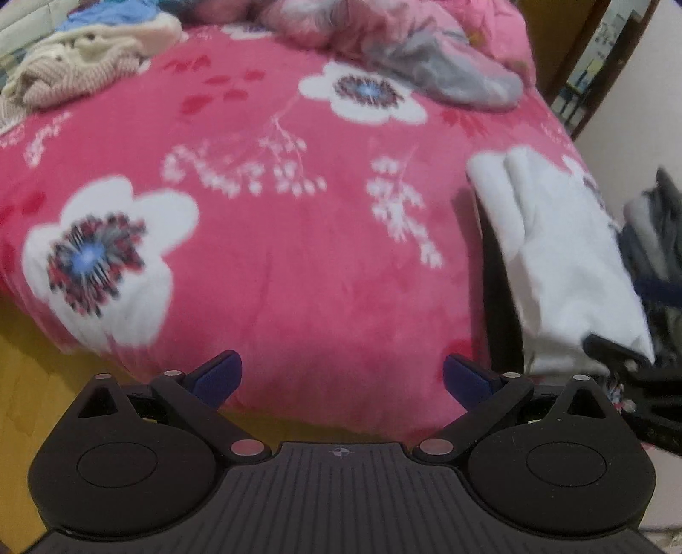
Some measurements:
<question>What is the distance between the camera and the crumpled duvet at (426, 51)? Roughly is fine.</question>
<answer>489 mm</answer>
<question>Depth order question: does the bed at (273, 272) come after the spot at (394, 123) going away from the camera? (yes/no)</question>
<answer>no</answer>
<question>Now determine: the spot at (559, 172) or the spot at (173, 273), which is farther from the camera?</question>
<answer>the spot at (559, 172)</answer>
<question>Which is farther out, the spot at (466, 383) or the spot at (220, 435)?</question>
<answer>the spot at (466, 383)</answer>
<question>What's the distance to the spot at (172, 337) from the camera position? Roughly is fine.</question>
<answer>241 mm</answer>
